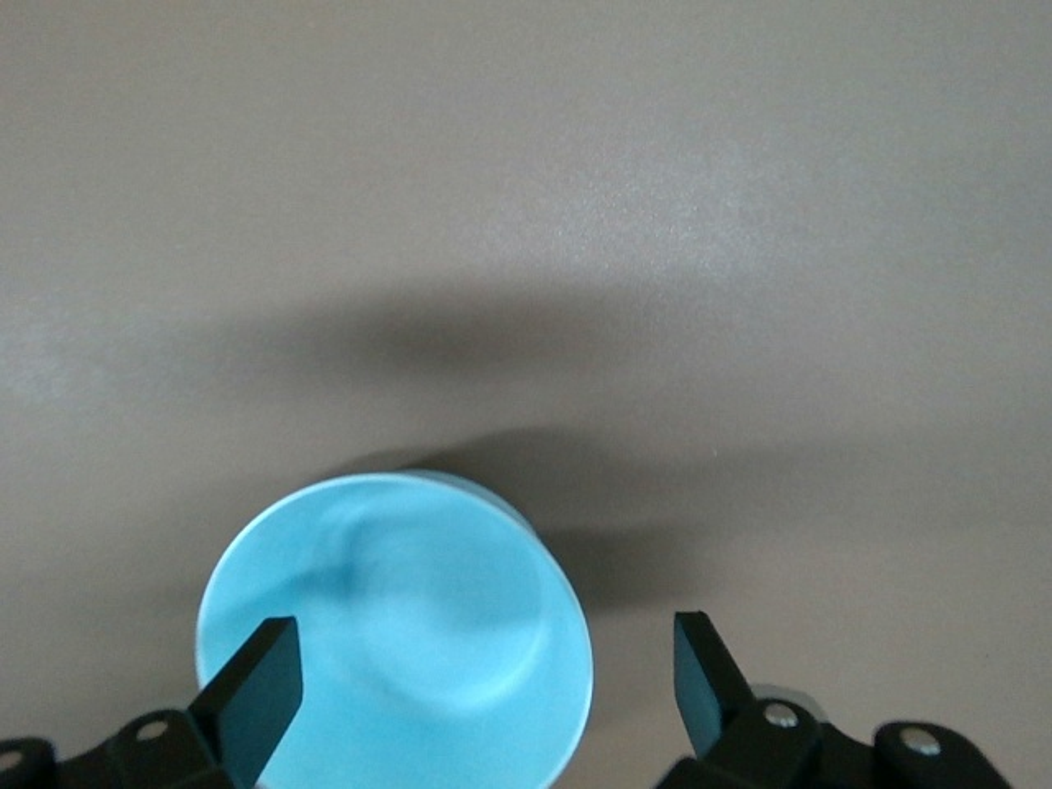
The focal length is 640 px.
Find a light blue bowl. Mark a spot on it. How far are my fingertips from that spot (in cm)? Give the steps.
Where the fingertips would meet: at (488, 628), depth ≈ 16.4 cm
Light blue bowl: at (444, 633), depth ≈ 23.7 cm
Ahead = object depth - fingertip depth = 23.7 - 16.4 = 7.3 cm
Right of the fingertips ≈ -2.1 cm
Down from the fingertips ≈ 2.9 cm
Straight-line distance = sqrt(ahead^2 + right^2 + down^2) = sqrt(7.3^2 + (-2.1)^2 + 2.9^2) = 8.1 cm
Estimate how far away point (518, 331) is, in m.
0.22
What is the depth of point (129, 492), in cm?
23.7
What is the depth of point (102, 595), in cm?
24.5
